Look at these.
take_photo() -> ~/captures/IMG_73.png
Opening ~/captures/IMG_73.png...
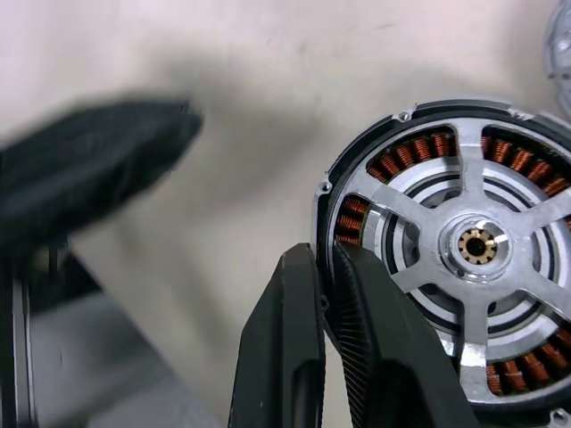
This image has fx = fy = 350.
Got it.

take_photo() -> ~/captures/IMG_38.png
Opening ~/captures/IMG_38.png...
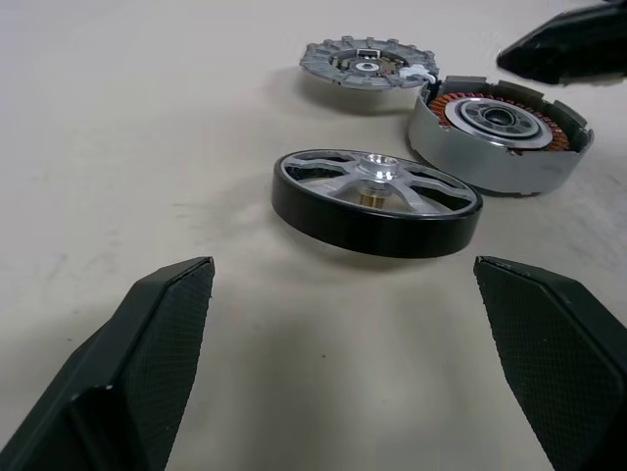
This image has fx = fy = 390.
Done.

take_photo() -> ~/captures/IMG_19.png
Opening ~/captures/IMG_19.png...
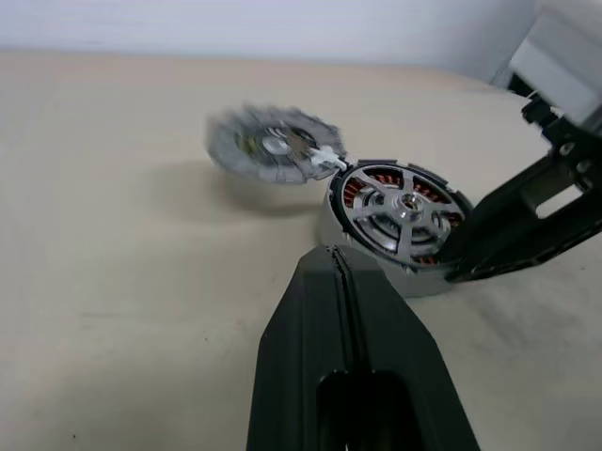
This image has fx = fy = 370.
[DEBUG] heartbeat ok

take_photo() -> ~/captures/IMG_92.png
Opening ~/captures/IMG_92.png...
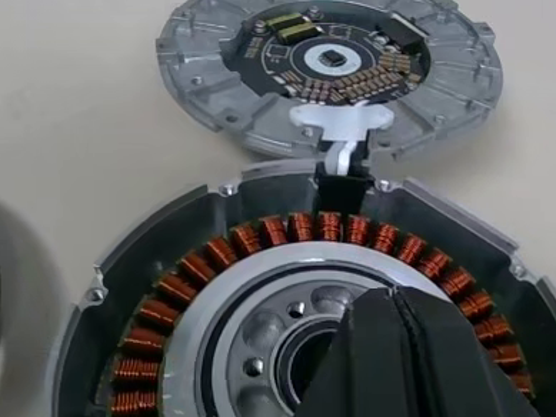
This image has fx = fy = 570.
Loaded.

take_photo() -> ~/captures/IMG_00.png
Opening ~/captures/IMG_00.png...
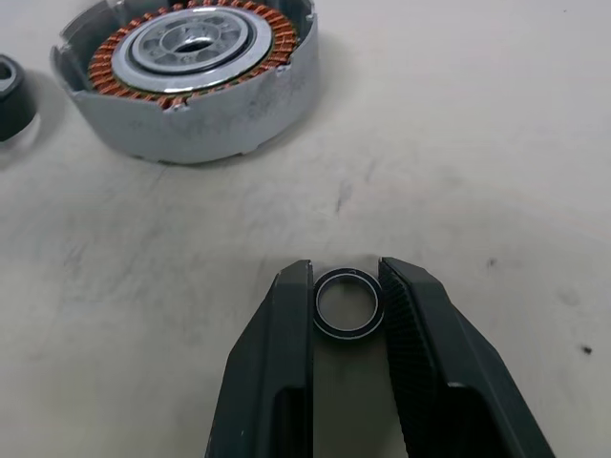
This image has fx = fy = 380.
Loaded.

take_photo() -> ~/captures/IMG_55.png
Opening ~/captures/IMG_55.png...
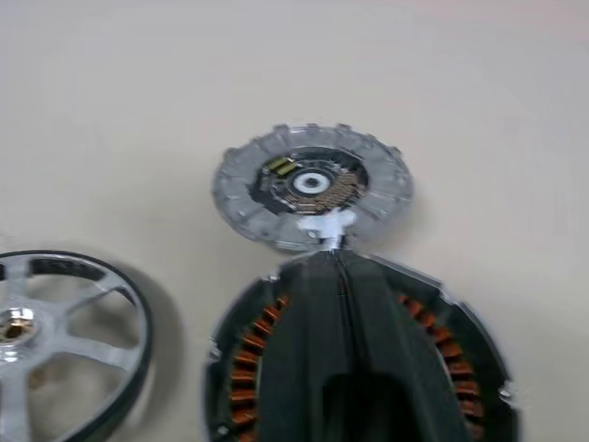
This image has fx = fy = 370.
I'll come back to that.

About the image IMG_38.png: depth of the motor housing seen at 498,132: 199 mm
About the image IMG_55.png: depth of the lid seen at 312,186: 174 mm
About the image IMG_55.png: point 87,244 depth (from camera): 172 mm
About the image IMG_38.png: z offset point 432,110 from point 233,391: 109 mm
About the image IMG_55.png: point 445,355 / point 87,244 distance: 158 mm
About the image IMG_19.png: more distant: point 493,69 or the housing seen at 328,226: Point 493,69
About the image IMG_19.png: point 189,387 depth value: 141 mm
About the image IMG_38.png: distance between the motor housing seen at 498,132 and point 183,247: 165 mm
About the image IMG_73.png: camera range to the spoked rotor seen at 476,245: 85 mm
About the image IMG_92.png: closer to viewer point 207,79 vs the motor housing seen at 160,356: The motor housing seen at 160,356
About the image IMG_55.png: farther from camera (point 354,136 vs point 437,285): Point 354,136
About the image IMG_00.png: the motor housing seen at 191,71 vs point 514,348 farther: The motor housing seen at 191,71
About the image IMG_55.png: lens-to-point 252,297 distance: 128 mm
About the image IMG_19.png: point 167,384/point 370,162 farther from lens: Point 370,162
